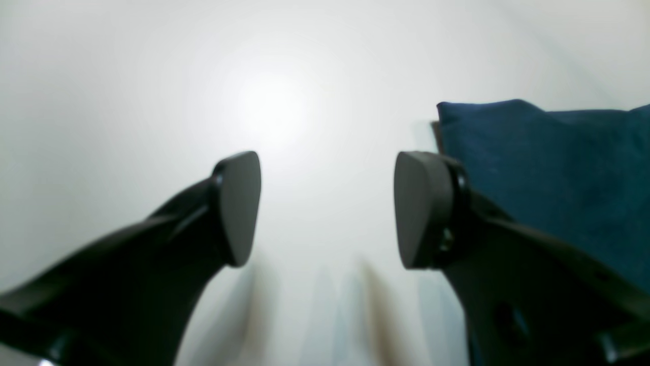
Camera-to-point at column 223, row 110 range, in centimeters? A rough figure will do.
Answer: 19 centimetres
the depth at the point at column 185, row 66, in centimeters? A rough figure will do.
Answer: 19 centimetres
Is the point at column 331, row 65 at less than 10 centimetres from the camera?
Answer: nope
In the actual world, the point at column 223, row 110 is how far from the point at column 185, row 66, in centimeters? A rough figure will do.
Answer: 4 centimetres
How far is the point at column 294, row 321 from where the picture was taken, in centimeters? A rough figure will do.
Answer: 16 centimetres
